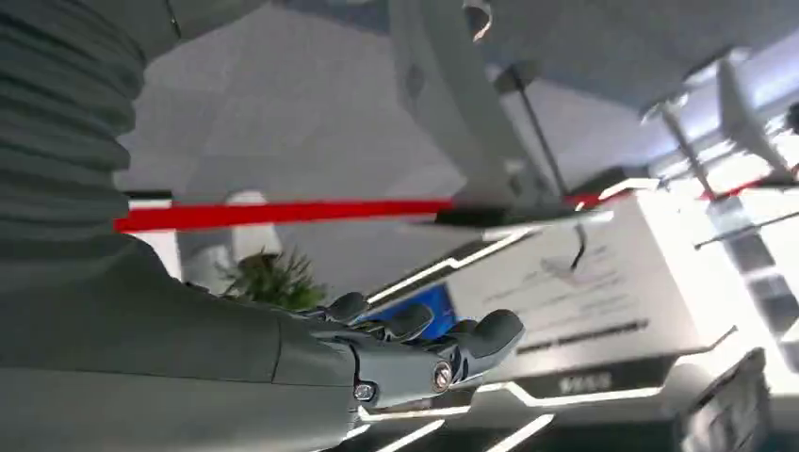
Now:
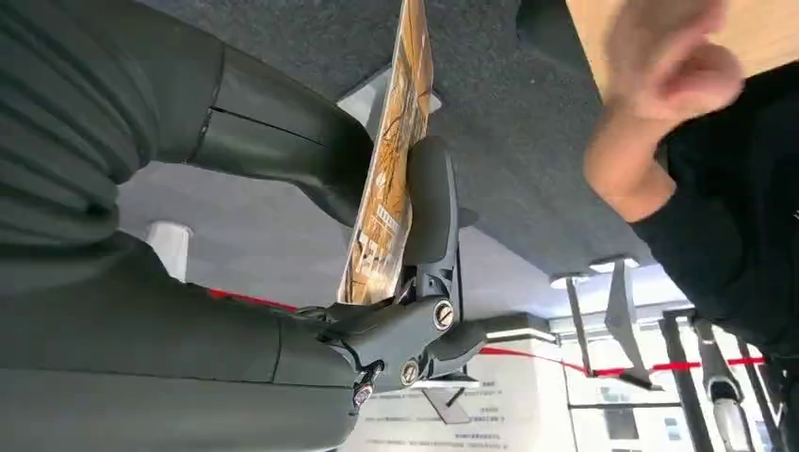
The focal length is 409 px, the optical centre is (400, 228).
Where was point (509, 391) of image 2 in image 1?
[624, 251]
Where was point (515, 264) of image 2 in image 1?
[597, 109]
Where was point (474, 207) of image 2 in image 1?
[534, 55]
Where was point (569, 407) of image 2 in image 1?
[696, 247]
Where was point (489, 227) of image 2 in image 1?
[557, 73]
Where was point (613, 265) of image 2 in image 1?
[716, 67]
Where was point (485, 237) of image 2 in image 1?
[553, 90]
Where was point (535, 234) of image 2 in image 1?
[613, 63]
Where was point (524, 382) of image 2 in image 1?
[638, 238]
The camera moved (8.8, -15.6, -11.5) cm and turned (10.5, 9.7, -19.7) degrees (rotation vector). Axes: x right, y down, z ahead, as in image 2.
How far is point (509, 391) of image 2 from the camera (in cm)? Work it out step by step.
Match in image 1: (624, 251)
Lens distortion: small
With the camera's turn undone = (624, 251) rotated by (-10.5, -9.7, 19.7) degrees = (517, 384)
Parallax in x = 517 − 509 = 8 px, too small to triangulate
Estimated depth ≈ 487.2 cm
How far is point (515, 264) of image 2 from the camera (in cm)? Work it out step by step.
Match in image 1: (597, 109)
Lens distortion: small
With the camera's turn undone = (597, 109) rotated by (-10.5, -9.7, 19.7) degrees = (529, 246)
Parallax in y = 246 − 264 = -18 px
Pixels from centre = 246 − 228 = 18 px
Depth = (focal length × move down − pixels from centre × move ahead) ÷ parallax = (409 × (-15.6) − 18 × (-11.5)) ÷ (-18) = (-6380.4 − (-207)) ÷ (-18) = -6173.4 ÷ (-18) = 343.0 cm
